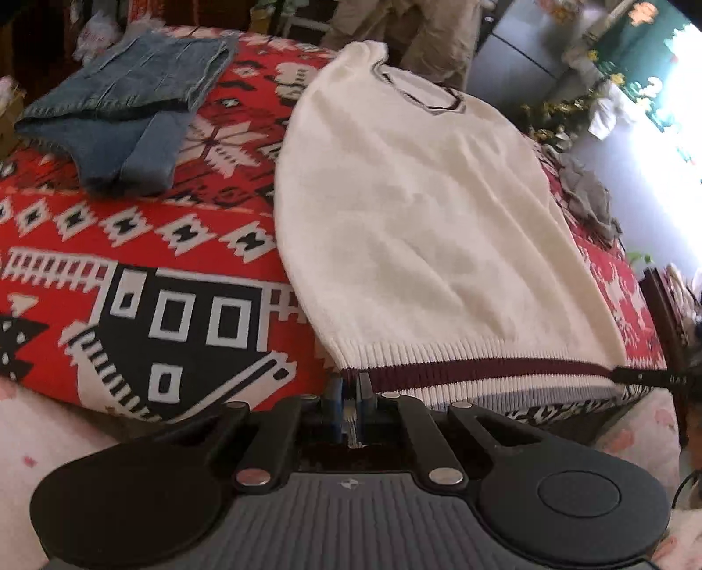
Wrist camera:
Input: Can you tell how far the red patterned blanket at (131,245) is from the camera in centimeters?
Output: approx. 16.6 cm
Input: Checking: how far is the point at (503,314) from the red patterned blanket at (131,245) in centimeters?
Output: approx. 25.7 cm
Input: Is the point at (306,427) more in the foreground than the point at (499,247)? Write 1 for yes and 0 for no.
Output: 1
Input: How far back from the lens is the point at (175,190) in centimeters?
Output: approx. 19.5 cm
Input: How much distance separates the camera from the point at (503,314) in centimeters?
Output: approx. 22.3 cm
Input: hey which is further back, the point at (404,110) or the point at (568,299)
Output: the point at (404,110)
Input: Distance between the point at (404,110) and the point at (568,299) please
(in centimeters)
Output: approx. 29.7 cm
